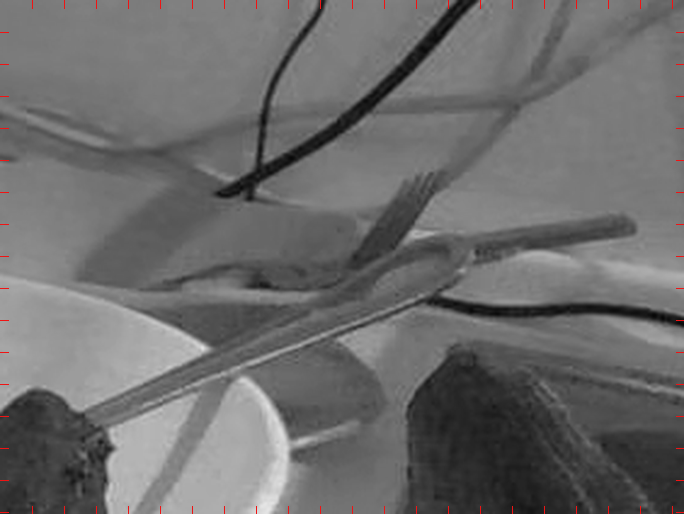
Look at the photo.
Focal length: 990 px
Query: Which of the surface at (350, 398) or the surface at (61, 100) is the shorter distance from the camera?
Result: surface at (350, 398)
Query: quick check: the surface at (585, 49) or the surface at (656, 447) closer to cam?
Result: surface at (656, 447)
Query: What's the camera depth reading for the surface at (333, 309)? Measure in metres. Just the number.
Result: 0.187
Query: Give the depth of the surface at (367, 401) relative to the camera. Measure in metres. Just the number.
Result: 0.347
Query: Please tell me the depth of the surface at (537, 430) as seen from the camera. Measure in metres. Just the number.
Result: 0.084
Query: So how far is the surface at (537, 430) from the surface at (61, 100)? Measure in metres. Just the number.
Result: 0.499
